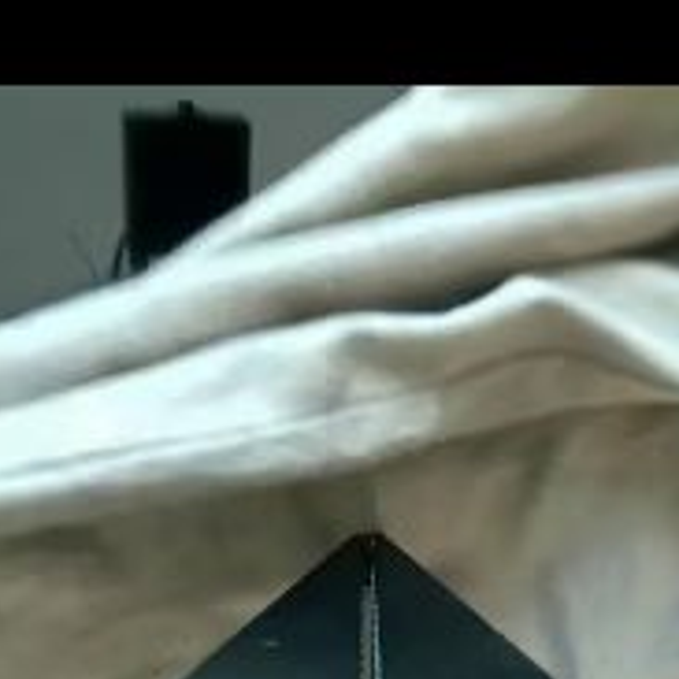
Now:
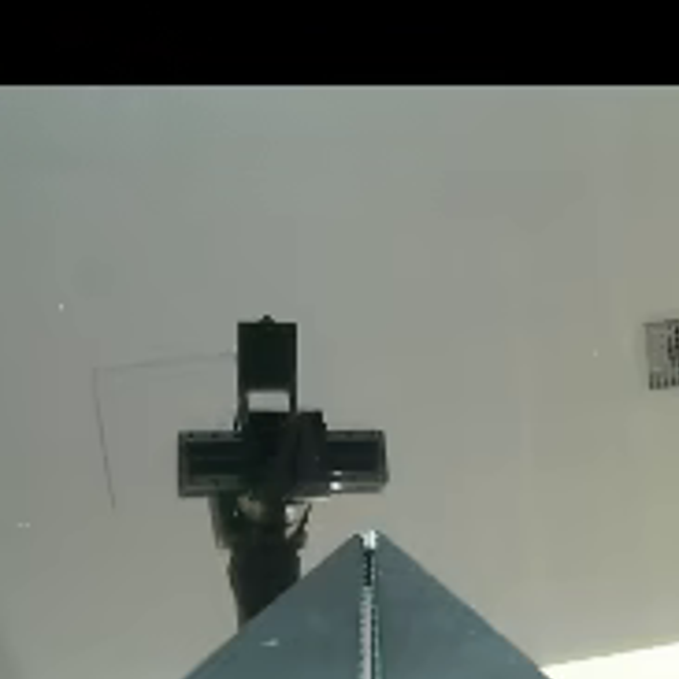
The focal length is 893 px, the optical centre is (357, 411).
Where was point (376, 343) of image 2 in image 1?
out of view
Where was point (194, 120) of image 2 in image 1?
out of view
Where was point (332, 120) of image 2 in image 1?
out of view
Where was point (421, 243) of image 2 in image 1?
out of view
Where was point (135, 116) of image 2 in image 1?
out of view
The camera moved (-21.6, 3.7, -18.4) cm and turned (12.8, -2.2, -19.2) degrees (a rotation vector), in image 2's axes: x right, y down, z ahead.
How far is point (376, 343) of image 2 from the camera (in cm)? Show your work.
Same point in image 1: out of view, so can't triangulate
Depth by eye: about 36.3 cm
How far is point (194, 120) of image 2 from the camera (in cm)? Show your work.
Same point in image 1: out of view, so can't triangulate
Depth by eye: about 35.3 cm
